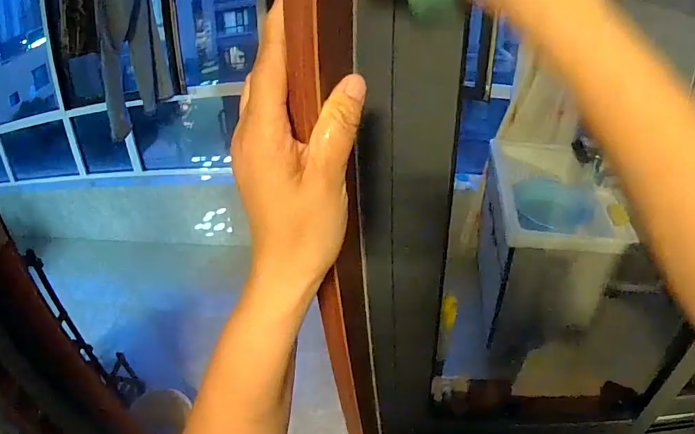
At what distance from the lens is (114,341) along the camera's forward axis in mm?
1755

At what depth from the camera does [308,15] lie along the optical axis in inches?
7.54

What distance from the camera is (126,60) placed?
5.443 ft

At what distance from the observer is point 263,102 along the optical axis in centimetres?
20.5

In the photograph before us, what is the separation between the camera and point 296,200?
0.685ft

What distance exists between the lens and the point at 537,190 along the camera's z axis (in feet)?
5.183

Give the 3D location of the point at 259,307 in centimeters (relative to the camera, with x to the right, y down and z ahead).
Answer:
(-5.0, 4.9, 23.3)

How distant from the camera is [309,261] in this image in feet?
0.747

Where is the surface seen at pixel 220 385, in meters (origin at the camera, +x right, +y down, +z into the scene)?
(-0.082, 0.100, 0.242)

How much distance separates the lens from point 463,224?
7.118 ft

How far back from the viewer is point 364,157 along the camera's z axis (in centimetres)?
33.2

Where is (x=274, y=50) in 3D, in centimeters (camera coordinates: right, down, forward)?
(-3.9, -8.3, 20.1)
